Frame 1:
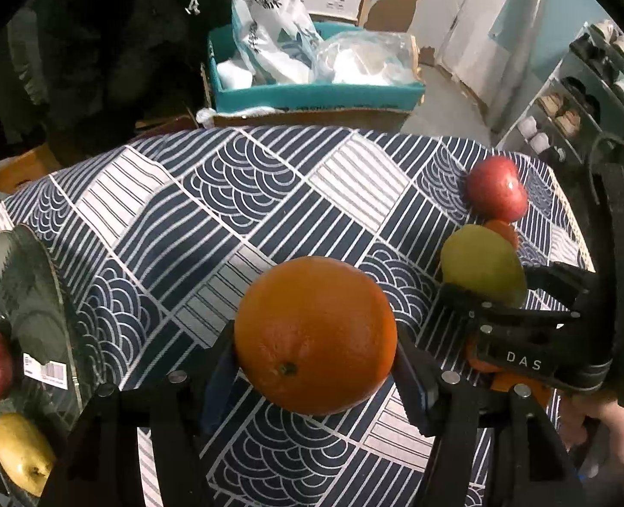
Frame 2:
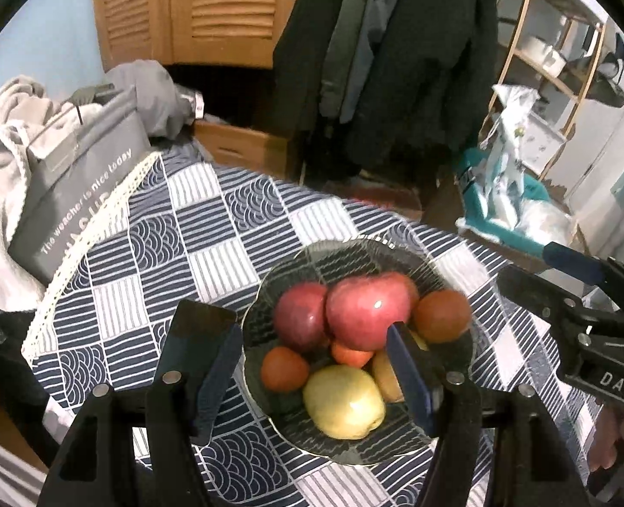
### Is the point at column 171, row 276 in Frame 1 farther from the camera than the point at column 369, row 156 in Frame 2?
no

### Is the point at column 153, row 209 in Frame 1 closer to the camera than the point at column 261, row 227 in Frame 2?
yes

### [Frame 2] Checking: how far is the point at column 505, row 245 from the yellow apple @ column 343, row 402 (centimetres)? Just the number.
50.8

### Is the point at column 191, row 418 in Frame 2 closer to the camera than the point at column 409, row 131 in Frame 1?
yes

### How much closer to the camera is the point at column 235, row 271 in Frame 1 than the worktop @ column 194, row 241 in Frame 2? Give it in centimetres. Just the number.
15.7

